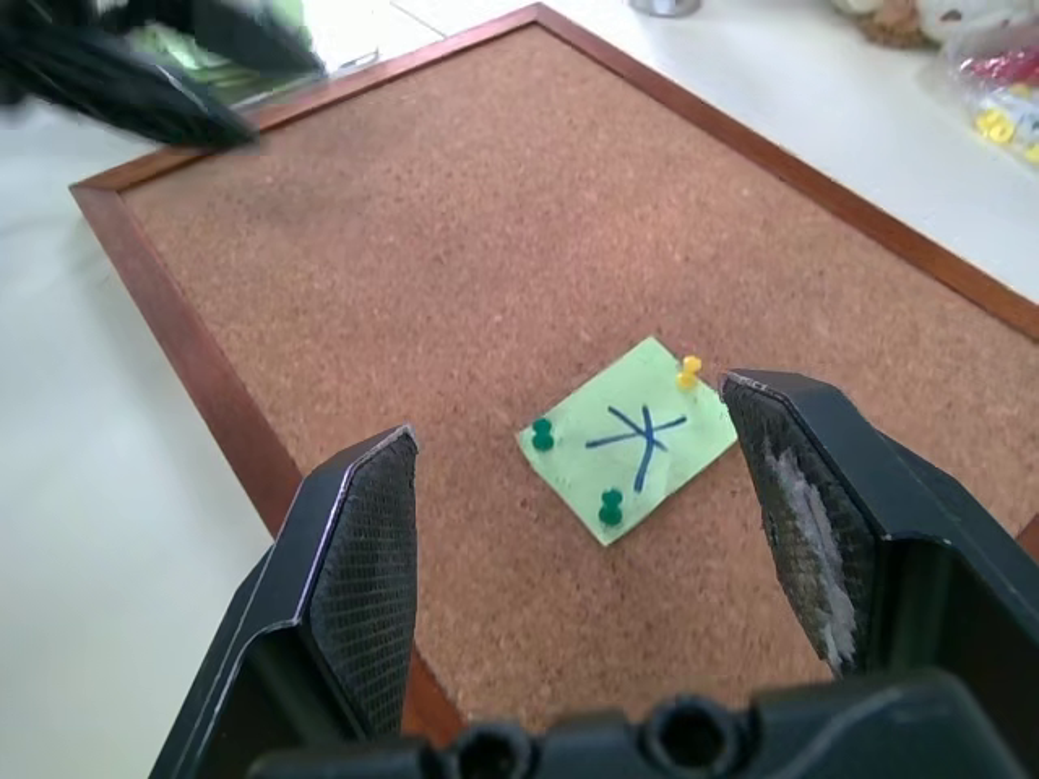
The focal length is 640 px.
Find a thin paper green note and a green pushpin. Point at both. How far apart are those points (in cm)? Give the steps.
Thin paper green note: at (633, 434), depth ≈ 24.1 cm
Green pushpin: at (611, 515), depth ≈ 22.2 cm
Gap in the image plane ≈ 2.9 cm
Depth gap = 24.1 − 22.2 = 1.9 cm
Distance = √(gap in the image plane² + depth gap²) = √(2.9² + 1.9²) = 3.5 cm
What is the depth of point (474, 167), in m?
0.323
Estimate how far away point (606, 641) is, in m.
0.200
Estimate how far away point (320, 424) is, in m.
0.237
